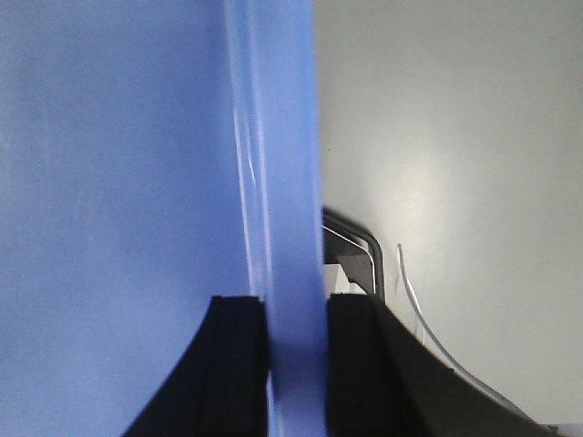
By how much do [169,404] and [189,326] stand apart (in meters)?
0.130

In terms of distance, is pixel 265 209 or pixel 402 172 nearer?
pixel 265 209

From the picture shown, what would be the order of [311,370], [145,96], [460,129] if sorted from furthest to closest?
[460,129] → [145,96] → [311,370]

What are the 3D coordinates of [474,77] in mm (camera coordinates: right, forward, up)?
(380, 939, 263)

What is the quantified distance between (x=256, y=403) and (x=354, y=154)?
3.293 feet

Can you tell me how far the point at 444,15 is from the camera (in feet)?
3.120

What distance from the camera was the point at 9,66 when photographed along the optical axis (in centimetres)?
17.7

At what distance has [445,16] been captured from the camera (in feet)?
3.106

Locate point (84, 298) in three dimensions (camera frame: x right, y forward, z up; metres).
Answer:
(-0.090, 0.198, -0.041)

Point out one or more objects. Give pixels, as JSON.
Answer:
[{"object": "thin pale wire", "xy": [428, 330]}]

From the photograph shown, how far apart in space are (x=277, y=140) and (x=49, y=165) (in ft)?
0.397

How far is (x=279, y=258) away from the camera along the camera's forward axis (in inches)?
4.47

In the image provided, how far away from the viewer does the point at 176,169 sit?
0.621 feet

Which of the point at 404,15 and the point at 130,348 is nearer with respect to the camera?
the point at 130,348

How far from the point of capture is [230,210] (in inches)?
7.71

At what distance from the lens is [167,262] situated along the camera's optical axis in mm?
197

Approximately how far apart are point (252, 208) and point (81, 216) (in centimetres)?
7.2

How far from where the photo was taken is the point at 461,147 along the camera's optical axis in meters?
0.970
